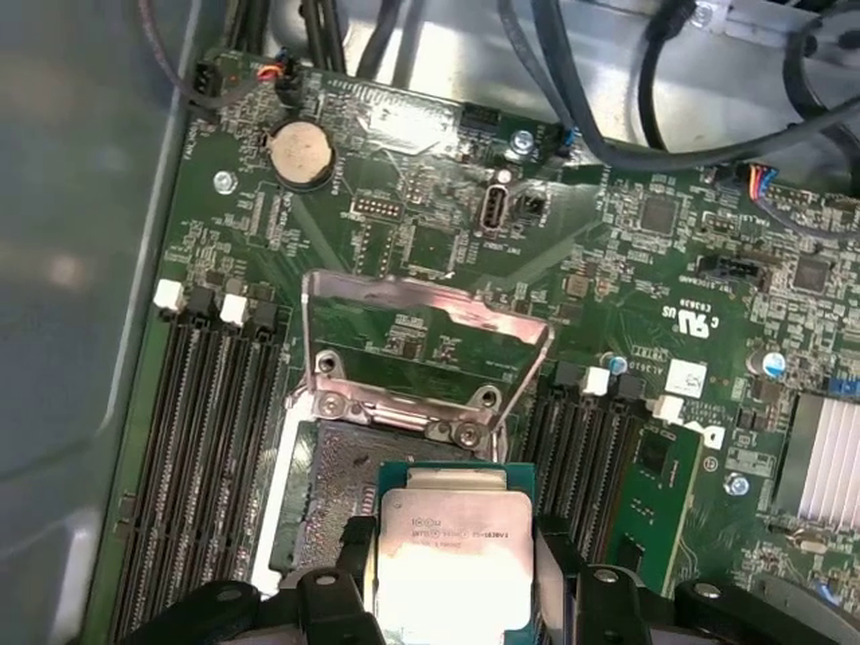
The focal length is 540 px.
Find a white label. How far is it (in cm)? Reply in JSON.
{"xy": [685, 379], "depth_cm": 18.5}
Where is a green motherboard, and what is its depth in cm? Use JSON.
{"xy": [601, 251], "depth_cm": 18.3}
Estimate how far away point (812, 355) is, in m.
0.19
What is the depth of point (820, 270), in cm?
18.5
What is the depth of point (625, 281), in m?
0.18
